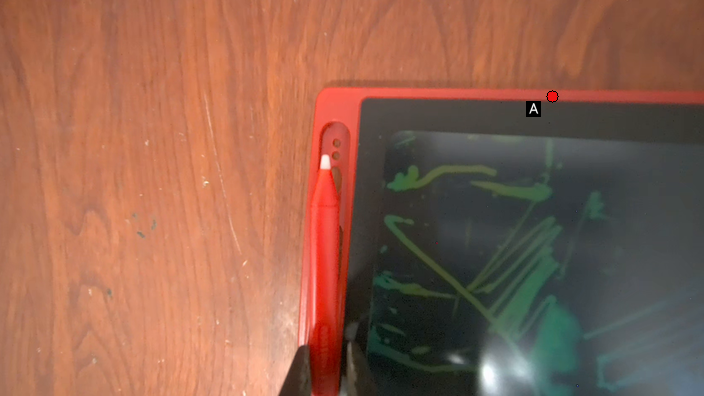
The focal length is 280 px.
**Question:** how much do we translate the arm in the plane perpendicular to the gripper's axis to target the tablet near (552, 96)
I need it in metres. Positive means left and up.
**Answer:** (-0.061, 0.078)

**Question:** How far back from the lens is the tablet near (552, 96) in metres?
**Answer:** 0.078

